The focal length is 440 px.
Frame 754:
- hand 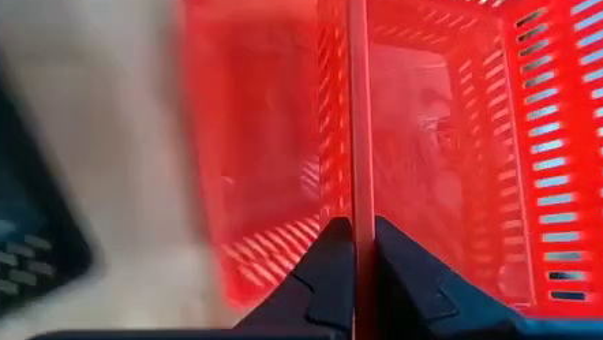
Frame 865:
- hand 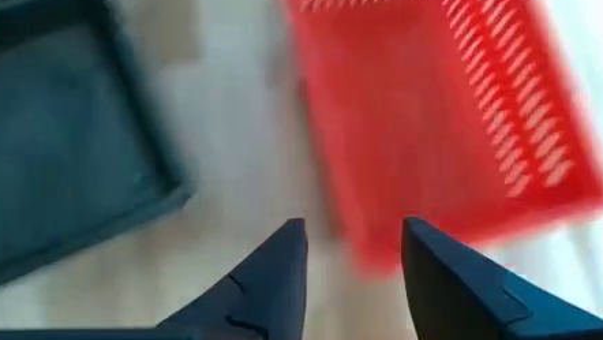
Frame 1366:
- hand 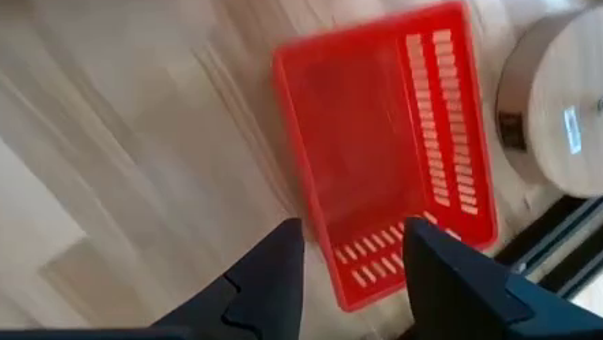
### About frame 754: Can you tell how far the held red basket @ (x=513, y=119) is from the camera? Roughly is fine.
0.22 m

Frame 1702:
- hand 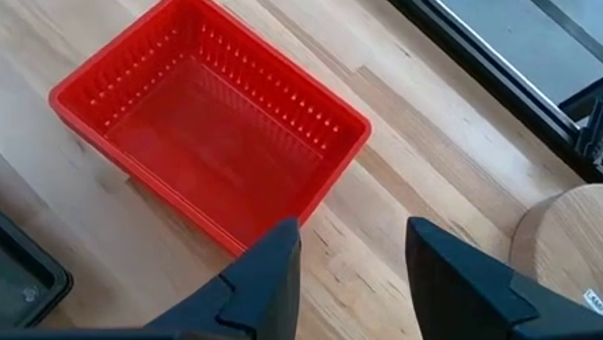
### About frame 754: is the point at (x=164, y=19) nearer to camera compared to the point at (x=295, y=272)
no

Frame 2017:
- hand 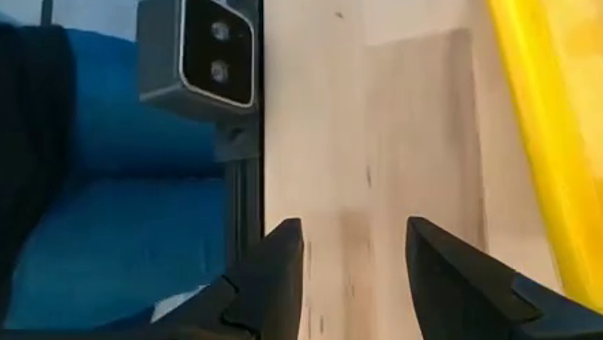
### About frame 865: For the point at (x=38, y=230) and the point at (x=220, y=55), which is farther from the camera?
the point at (x=220, y=55)

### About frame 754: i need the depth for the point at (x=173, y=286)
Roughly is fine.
0.25 m

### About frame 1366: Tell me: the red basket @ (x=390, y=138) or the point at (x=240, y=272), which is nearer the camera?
the point at (x=240, y=272)

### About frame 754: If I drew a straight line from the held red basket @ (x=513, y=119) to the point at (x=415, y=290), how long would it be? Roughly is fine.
0.18 m

